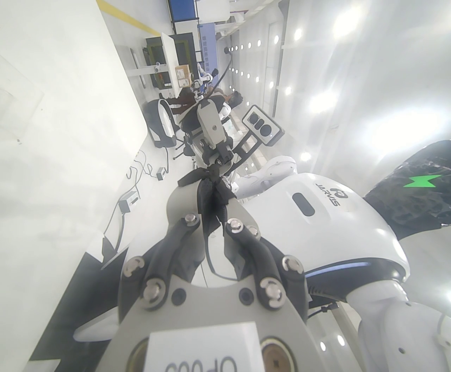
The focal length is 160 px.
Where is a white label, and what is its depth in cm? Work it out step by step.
Pixel: (229, 348)
Edges: (148, 346), (259, 346)
Size in pixels = 259 - 148 = 111 px
True size ≈ 3.4 cm
Distance = focal length · true size / size in pixels = 160 · 3.4 / 111 = 4.9 cm
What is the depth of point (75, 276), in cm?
55.0
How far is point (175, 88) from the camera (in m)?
2.02
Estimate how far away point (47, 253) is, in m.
0.25
